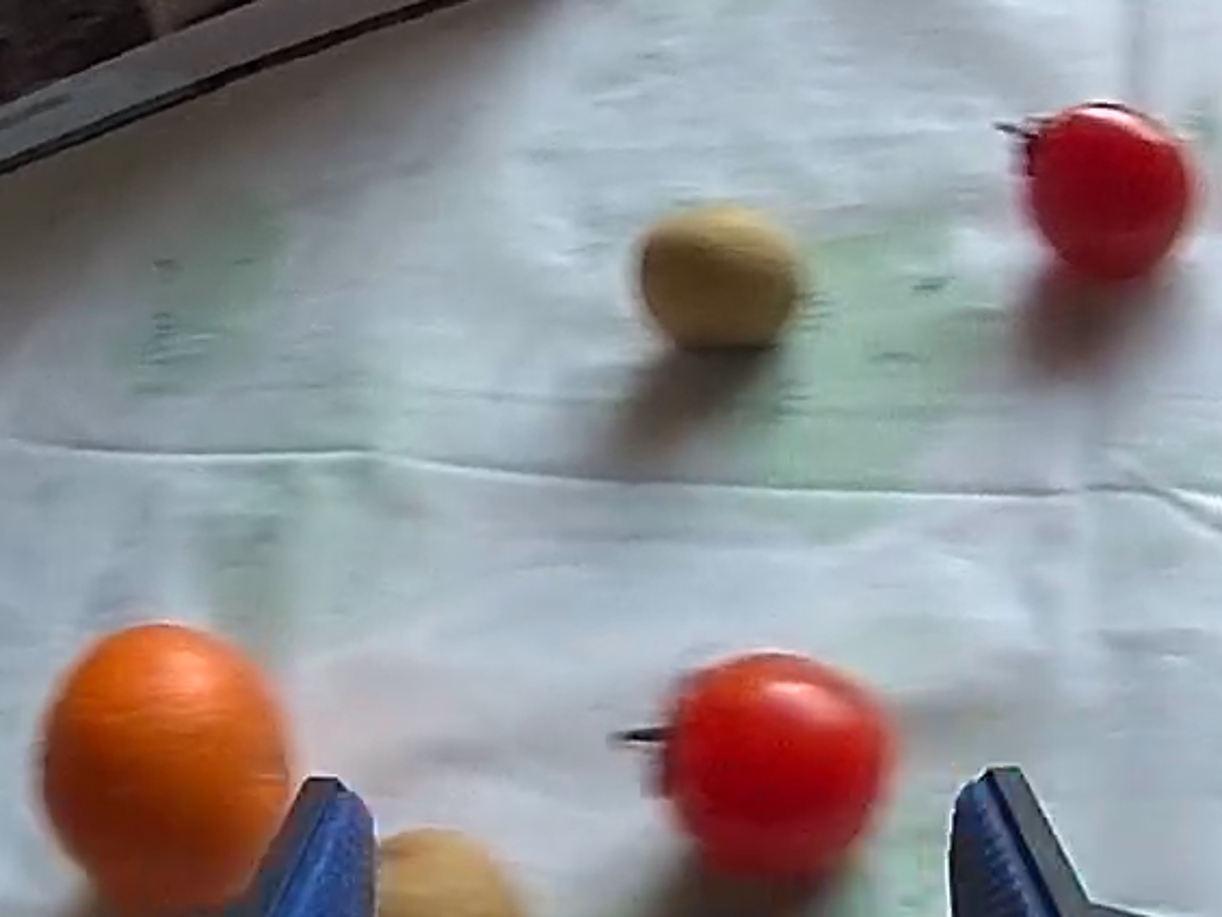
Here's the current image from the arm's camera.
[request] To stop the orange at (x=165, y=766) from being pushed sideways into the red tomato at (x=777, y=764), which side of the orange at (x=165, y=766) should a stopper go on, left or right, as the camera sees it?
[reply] right
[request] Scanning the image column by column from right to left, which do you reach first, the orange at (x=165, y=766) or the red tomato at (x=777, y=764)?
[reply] the red tomato
